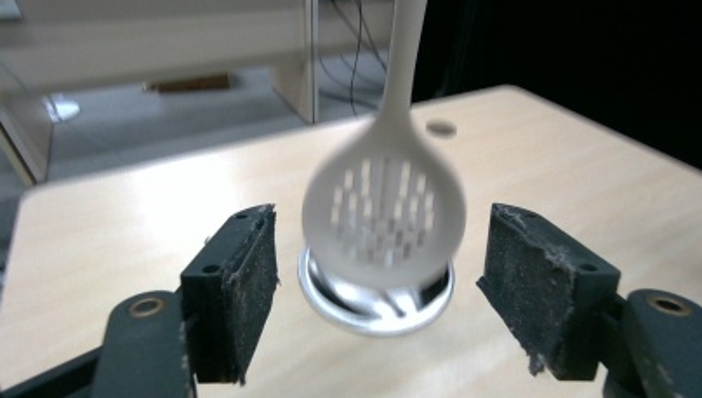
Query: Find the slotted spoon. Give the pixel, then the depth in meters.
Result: [384, 212], 0.23 m
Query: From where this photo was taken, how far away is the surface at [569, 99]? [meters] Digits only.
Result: 1.14
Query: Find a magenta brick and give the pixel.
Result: Not in the image
